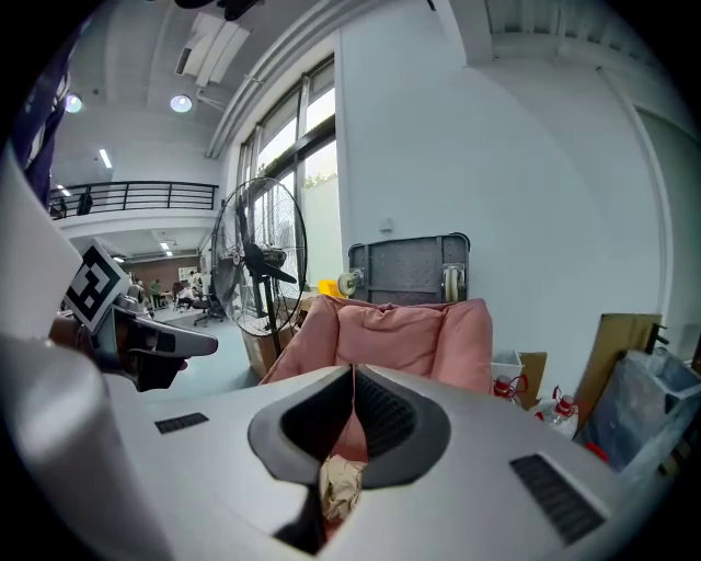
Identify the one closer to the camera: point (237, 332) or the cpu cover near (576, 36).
No cpu cover visible
